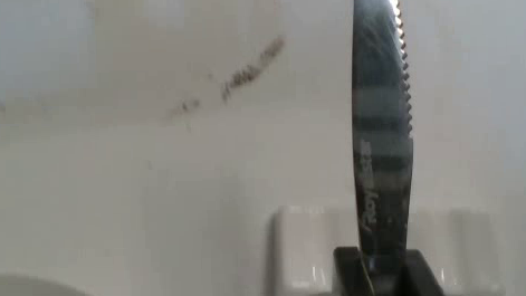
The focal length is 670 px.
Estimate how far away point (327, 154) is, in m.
0.34
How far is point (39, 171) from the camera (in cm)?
33.2
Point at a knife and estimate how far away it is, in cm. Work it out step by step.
Pixel: (381, 87)
Endpoints: (352, 91), (408, 89)
Span in pixels = sqrt((408 - 352)**2 + (91 - 89)**2) = 56 px
Physical span ~ 1.4 cm
Distance from the camera = focal length * physical span / span in pixels = 670 * 1.4 / 56 = 16.7 cm
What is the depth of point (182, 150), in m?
0.34
